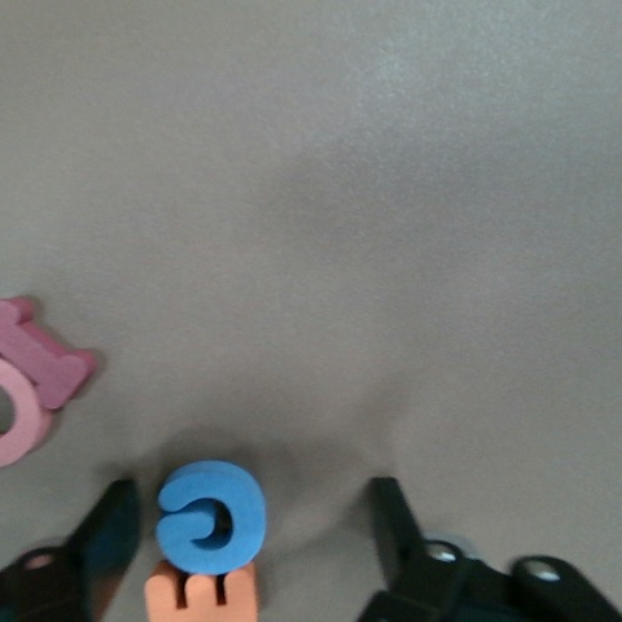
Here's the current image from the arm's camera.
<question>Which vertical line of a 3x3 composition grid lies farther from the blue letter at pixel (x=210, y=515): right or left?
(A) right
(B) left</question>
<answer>(A)</answer>
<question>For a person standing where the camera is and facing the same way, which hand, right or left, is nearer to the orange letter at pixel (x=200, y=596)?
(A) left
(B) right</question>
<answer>(A)</answer>
